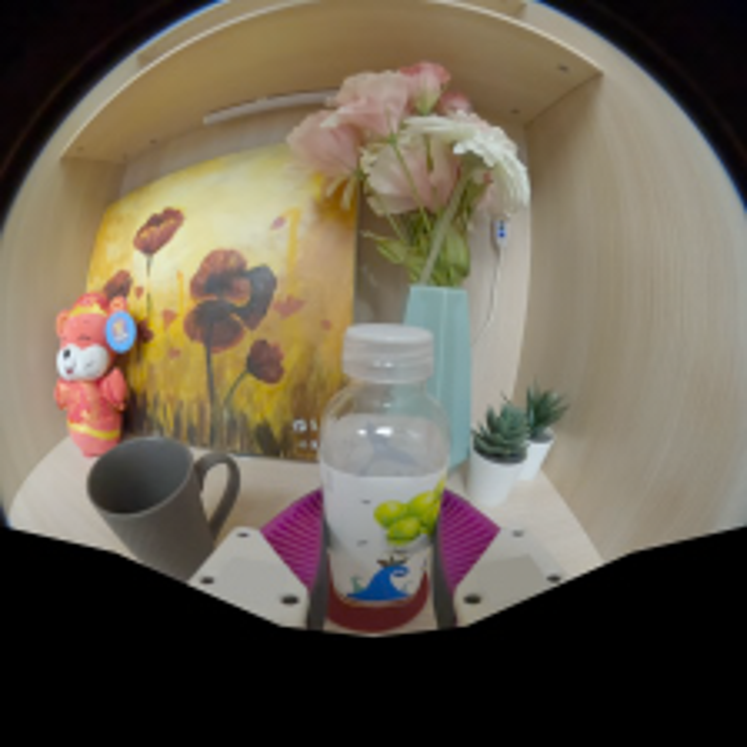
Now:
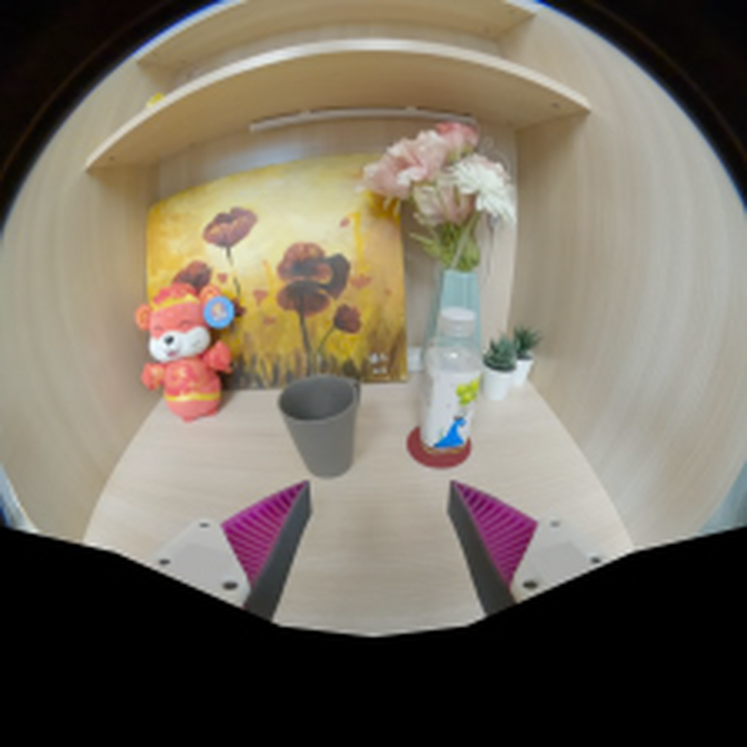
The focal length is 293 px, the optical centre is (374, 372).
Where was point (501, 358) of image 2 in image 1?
[504, 440]
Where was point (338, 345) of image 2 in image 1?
[250, 398]
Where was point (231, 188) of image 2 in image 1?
[171, 186]
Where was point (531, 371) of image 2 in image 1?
[549, 459]
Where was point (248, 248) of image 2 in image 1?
[168, 256]
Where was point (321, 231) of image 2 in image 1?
[247, 235]
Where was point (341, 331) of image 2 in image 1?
[256, 379]
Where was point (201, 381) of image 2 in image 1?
[94, 413]
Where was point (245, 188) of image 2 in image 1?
[182, 186]
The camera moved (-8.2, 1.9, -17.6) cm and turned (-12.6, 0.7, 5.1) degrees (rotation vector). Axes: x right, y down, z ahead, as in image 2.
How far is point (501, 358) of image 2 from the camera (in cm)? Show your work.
In image 1: (504, 440)
Lens distortion: too large to triangulate
Estimated depth ≈ 43.0 cm
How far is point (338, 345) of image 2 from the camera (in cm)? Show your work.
In image 1: (250, 398)
Lens distortion: too large to triangulate
Estimated depth ≈ 48.0 cm
